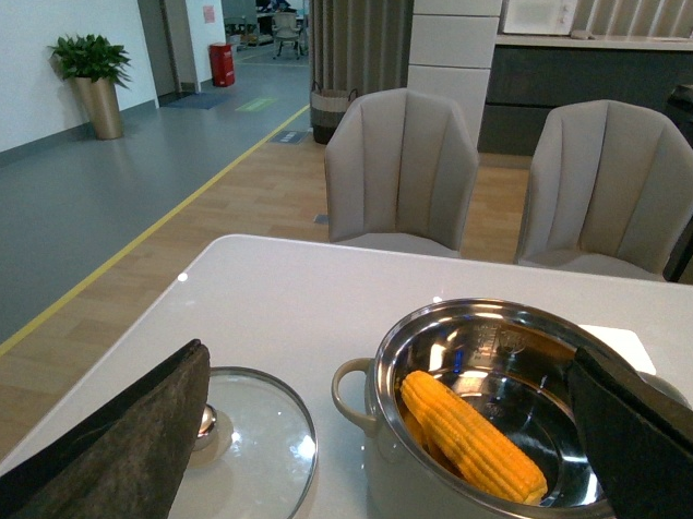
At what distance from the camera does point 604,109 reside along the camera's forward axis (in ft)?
4.227

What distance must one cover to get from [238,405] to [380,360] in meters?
0.217

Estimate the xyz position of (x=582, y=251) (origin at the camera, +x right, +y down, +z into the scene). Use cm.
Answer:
(78.6, -2.7, 144.4)

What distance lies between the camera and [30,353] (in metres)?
1.662

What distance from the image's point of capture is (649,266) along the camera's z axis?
1351 mm

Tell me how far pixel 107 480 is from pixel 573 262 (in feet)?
4.998

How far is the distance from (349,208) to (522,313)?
41.88 inches

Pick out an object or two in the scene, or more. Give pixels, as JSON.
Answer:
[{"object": "potted plant", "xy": [92, 80]}, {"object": "red extinguisher", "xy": [222, 62]}]

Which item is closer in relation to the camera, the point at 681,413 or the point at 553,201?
the point at 681,413

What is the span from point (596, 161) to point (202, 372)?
1.491 m

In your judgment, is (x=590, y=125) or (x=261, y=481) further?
(x=590, y=125)

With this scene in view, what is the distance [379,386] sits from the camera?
377mm

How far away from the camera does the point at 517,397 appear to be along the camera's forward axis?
1.482ft

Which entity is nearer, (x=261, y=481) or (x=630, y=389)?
(x=630, y=389)

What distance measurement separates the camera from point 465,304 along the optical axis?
17.96 inches

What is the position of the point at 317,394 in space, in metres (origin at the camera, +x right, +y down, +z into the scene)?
(-0.037, 0.169, 0.543)

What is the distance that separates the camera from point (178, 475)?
0.280ft

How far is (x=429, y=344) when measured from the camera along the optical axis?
1.464 ft
